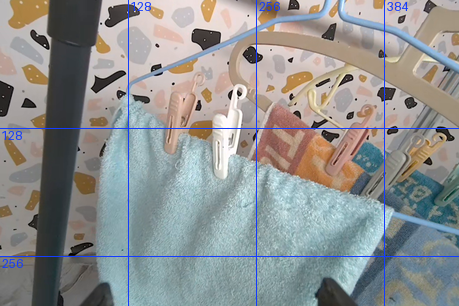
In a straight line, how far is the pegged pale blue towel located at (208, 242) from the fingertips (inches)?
about 7.0 inches
